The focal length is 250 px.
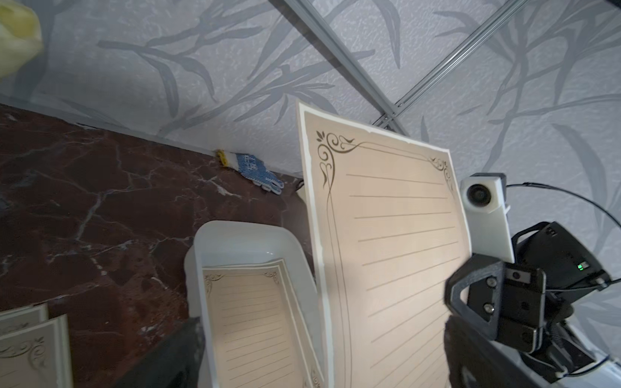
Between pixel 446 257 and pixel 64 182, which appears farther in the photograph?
pixel 64 182

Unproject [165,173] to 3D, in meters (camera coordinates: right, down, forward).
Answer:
(-0.289, -0.040, 0.519)

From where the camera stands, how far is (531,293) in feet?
0.697

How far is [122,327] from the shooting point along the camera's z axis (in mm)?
339

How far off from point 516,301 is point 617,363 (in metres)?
0.239

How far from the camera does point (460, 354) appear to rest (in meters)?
0.082

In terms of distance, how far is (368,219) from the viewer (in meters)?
0.143

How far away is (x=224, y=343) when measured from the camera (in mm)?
413

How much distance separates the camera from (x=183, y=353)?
0.086m

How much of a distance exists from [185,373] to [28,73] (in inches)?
21.53

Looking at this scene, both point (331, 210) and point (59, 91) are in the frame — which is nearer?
point (331, 210)

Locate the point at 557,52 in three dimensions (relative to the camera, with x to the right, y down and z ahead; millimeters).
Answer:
(690, -372, 652)

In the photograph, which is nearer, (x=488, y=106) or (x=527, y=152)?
(x=527, y=152)

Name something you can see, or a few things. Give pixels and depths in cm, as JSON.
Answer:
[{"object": "blue-dotted glove", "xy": [257, 167], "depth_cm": 73.2}]

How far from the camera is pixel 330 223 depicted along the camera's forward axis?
4.91 inches

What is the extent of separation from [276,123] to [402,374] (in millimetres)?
658

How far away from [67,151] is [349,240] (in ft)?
1.622

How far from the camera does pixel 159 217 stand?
0.457m
